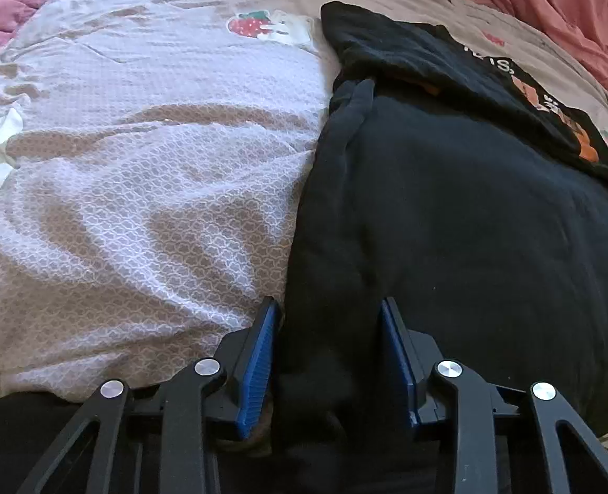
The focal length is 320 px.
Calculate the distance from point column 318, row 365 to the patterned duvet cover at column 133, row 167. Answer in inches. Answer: Estimated: 4.7 inches.
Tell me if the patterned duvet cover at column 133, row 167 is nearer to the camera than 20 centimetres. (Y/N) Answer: Y
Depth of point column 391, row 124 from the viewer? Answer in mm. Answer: It's 176 millimetres away.
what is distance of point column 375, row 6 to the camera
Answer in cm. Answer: Approximately 35.1 centimetres.
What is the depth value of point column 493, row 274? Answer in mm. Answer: Its depth is about 141 millimetres.
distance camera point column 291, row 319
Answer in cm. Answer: Maybe 11.0 centimetres.
